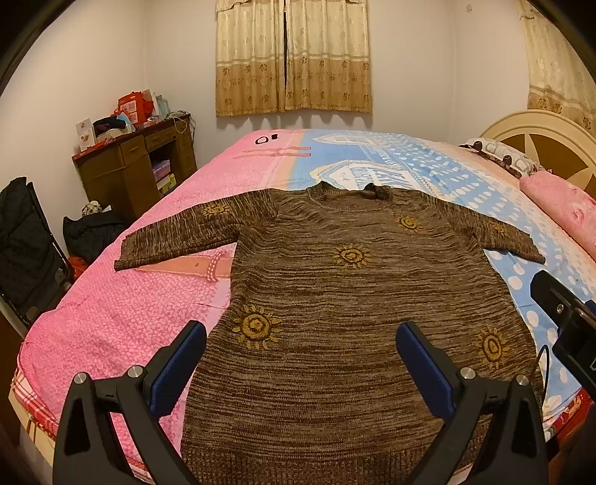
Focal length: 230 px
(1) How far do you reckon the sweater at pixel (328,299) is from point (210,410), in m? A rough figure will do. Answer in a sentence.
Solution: The distance from the sweater at pixel (328,299) to point (210,410) is 0.17 m.
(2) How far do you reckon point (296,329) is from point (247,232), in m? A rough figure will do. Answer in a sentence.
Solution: The distance from point (296,329) to point (247,232) is 0.17 m.
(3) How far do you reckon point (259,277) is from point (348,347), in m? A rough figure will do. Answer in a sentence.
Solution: The distance from point (259,277) to point (348,347) is 0.13 m.
